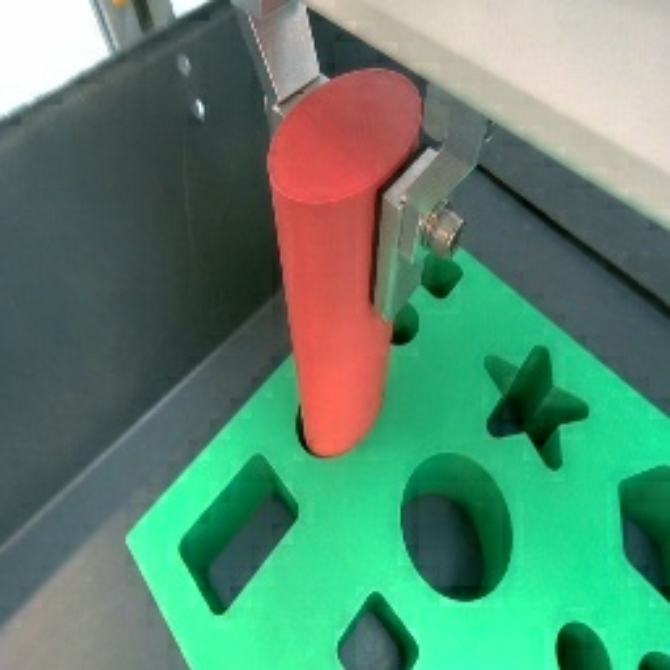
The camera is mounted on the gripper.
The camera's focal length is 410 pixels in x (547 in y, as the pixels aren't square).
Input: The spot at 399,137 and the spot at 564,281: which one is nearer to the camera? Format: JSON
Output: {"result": "spot at 399,137"}
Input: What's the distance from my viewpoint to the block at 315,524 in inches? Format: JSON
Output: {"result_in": 8}
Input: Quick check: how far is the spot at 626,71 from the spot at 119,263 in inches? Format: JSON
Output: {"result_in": 9}
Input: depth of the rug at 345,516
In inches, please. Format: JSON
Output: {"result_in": null}
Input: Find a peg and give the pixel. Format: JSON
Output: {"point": [336, 263]}
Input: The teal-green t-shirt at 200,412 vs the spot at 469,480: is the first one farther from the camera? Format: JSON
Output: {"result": null}
